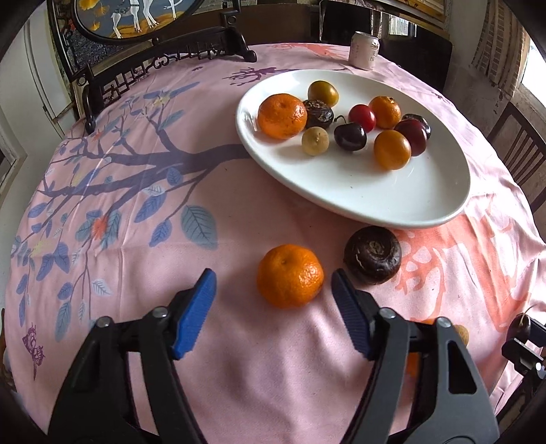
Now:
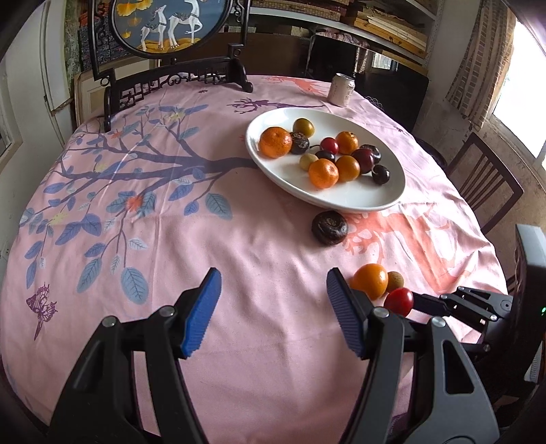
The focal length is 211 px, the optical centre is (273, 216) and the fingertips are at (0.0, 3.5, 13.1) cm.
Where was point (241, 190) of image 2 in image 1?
[232, 197]
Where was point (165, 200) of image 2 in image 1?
[130, 222]
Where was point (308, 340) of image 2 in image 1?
[327, 428]
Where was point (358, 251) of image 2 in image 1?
[413, 287]
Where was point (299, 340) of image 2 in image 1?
[314, 429]
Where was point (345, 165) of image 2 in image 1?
[389, 144]
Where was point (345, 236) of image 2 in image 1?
[397, 270]
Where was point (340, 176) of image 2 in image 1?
[382, 162]
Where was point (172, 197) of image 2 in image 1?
[139, 216]
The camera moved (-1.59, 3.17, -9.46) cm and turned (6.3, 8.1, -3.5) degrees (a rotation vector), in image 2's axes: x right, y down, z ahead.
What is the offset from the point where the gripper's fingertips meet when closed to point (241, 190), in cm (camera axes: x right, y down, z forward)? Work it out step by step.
In image 1: (232, 197)
Lens distortion: small
Corrected for the turn = (232, 197) rotated by (-6.3, -8.1, 3.5) degrees = (201, 217)
Parallax in x = 201 - 241 = -40 px
Pixels from centre = 201 - 273 = -72 px
Depth = (focal length * move right - pixels from centre * move ahead) / parallax = (211 * (-1.59) - (-72) * (-9.46)) / (-40) = (-335.49 - 681.12) / (-40) = -1016.61 / (-40) = 25.4 cm
Right of the camera = (x - centre x) * depth / focal length = (241 - 273) * 25.4 / 211 = -3.9 cm
Down from the camera = (y - centre y) * depth / focal length = (190 - 216) * 25.4 / 211 = -3.1 cm
From the fingertips = (right, down, depth) - fingertips = (-3.9, -3.1, 25.4) - (0.0, 3.5, 13.1) = (-3.9, -6.6, 12.3) cm
Between the fingers? no
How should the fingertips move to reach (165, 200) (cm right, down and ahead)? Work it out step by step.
In image 1: (130, 222)
Lens distortion: too large to triangulate
Depth ≈ 22.9 cm
Right of the camera ≈ -13.0 cm
Down from the camera ≈ -1.9 cm
From the fingertips = (right, down, depth) - fingertips = (-13.0, -1.9, 22.9) - (0.0, 3.5, 13.1) = (-13.0, -5.4, 9.8) cm
Between the fingers? no
